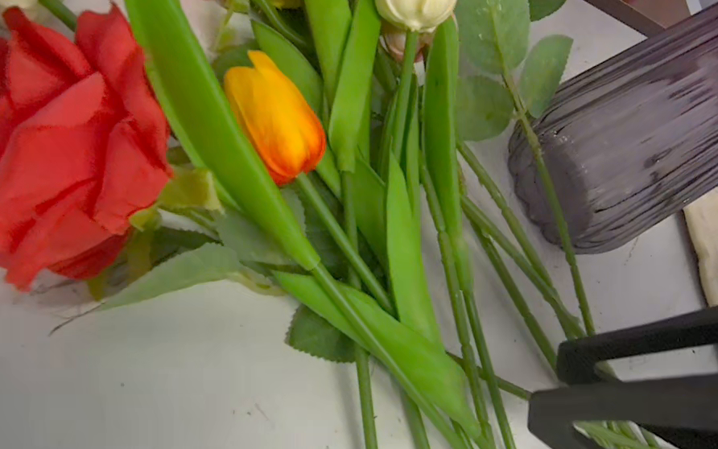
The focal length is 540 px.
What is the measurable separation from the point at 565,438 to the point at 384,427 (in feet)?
0.24

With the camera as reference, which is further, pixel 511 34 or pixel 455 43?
pixel 511 34

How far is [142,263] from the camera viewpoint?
0.18m

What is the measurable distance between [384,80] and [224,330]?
136 mm

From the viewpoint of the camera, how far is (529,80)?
318 millimetres

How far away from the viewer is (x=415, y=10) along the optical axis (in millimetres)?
243

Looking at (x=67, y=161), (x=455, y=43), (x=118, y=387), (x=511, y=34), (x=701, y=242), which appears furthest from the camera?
(x=701, y=242)

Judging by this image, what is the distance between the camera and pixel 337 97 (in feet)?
0.77

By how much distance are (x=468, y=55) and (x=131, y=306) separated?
0.731ft

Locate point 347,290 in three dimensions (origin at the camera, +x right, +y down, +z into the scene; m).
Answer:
(-0.005, 0.024, 0.206)

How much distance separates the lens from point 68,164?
14.7cm

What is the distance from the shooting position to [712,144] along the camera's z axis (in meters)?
0.29

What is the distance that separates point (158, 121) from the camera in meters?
0.16

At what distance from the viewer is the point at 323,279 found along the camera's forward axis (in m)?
0.20

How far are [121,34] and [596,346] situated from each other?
19.8cm

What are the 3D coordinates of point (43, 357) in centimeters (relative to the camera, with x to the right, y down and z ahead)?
(-9.9, 4.0, 16.4)

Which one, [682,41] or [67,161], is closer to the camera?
[67,161]

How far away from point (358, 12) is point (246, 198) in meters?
0.10

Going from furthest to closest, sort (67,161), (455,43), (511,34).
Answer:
(511,34), (455,43), (67,161)

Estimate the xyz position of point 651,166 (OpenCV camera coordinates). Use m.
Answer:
(0.157, -0.027, 0.303)

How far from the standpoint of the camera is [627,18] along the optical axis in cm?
55.8

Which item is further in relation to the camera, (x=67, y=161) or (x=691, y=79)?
(x=691, y=79)

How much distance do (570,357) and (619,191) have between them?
12.9cm
